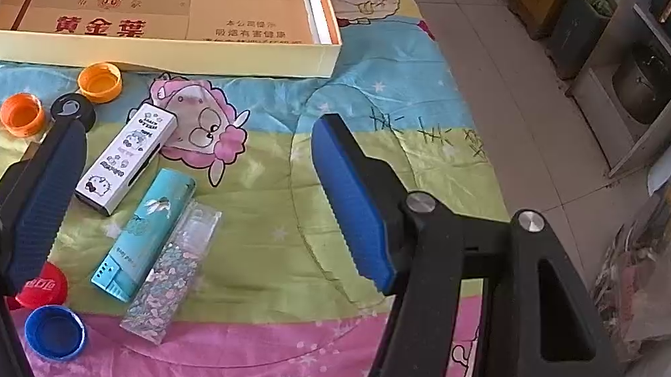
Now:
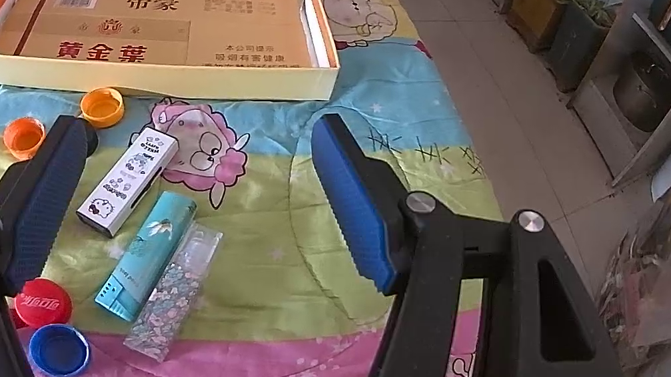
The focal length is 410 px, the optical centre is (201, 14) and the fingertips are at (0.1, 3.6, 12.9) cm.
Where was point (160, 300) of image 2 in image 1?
[158, 280]
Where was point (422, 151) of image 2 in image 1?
[424, 132]
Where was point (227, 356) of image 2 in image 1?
[226, 338]
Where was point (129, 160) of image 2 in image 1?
[127, 136]
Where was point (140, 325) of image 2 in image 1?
[137, 306]
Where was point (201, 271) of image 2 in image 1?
[200, 251]
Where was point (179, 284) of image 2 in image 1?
[177, 264]
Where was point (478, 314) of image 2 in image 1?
[478, 309]
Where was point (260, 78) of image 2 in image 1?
[261, 54]
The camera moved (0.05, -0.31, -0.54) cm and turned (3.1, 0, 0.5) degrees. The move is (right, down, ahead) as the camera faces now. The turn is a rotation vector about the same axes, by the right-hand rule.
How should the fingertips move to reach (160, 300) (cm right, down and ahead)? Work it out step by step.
Match in image 1: (158, 280)
Lens distortion: too large to triangulate
Depth by eye ≈ 16.3 cm
Right of the camera ≈ -2.0 cm
Down from the camera ≈ 13.9 cm
From the fingertips = (right, down, depth) - fingertips = (-2.0, 13.9, 16.3) - (0.1, 3.6, 12.9) = (-2.1, 10.3, 3.4) cm
Between the fingers? no
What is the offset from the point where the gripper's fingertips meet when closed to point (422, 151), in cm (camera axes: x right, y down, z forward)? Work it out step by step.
Match in image 1: (424, 132)
Lens distortion: too large to triangulate
Depth by eye ≈ 24.8 cm
Right of the camera ≈ 15.6 cm
Down from the camera ≈ 9.7 cm
From the fingertips = (right, down, depth) - fingertips = (15.6, 9.7, 24.8) - (0.1, 3.6, 12.9) = (15.5, 6.1, 11.9) cm
Between the fingers? no
